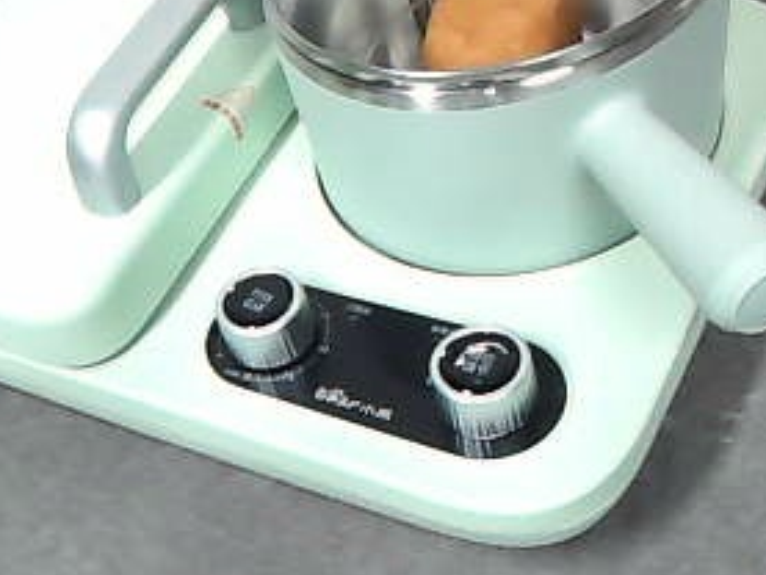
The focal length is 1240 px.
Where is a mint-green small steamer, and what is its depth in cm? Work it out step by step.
Location: (521, 167)
Edges: (305, 126), (725, 41)
Size in pixels = √((725 − 305)² + (126 − 41)²) = 429 px
True size ≈ 14.0 cm
Depth = focal length × true size / size in pixels = 1240 × 14.0 / 429 = 40.5 cm
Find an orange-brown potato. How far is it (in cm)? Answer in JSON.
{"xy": [507, 4], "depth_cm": 41.3}
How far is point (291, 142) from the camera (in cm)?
51.6
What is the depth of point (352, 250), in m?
0.47
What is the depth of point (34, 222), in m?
0.48
